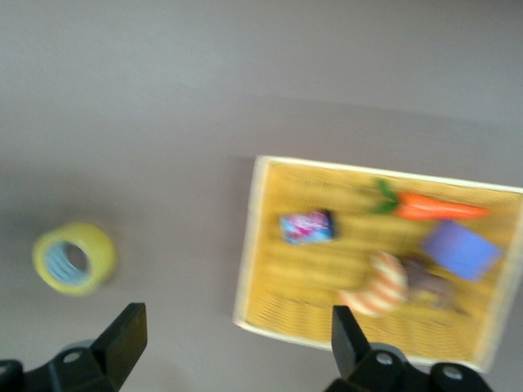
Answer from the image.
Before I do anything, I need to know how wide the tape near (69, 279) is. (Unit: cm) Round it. 13 cm.
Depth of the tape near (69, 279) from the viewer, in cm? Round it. 55 cm.
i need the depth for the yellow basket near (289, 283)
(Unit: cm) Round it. 55 cm.
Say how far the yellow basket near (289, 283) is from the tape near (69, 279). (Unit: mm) 387 mm.
